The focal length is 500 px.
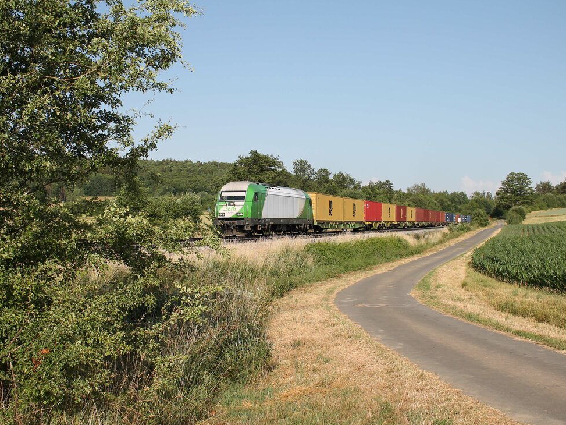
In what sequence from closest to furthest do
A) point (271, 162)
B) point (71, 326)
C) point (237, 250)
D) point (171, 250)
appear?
point (71, 326)
point (171, 250)
point (237, 250)
point (271, 162)

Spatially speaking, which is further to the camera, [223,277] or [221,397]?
[223,277]

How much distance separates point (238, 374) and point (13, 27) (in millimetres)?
5922

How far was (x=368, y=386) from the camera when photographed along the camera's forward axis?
286 inches

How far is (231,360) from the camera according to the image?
847cm

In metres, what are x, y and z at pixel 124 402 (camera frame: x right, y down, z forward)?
(-1.94, 2.31, 6.06)

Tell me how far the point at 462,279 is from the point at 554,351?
13.1 meters

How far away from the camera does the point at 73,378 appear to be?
19.1ft

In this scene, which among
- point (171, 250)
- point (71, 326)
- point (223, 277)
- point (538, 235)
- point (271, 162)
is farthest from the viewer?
point (271, 162)

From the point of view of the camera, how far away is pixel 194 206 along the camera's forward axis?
121 feet

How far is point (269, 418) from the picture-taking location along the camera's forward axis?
608cm

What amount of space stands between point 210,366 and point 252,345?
0.94 meters

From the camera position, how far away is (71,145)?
6.28m

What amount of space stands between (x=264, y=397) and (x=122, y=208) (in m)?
3.40

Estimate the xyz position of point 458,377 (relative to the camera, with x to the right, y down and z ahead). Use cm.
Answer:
(256, 241, 735)

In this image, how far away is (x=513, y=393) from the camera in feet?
21.6

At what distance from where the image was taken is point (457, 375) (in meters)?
7.45

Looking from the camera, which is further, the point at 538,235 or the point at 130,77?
the point at 538,235

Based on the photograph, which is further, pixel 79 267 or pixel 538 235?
pixel 538 235

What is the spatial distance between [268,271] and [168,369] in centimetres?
1112

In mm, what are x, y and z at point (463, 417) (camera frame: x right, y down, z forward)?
(2075, 2354, 5783)

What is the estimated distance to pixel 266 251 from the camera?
19018 mm

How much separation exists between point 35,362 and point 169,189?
53.4m
